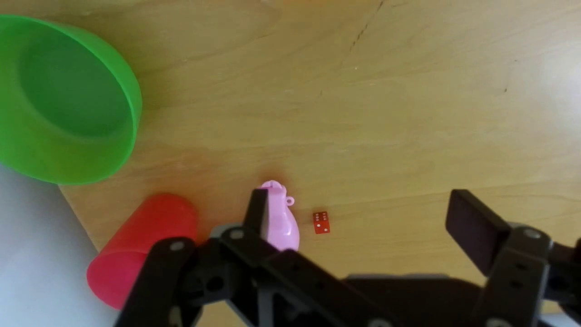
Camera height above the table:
260 mm
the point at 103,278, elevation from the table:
88 mm
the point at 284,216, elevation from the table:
29 mm
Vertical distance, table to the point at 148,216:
44 mm
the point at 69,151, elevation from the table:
17 mm
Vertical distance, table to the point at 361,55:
0 mm
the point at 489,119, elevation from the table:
0 mm
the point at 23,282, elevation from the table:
39 mm
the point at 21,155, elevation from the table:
37 mm
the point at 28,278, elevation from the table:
33 mm
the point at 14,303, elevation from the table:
55 mm
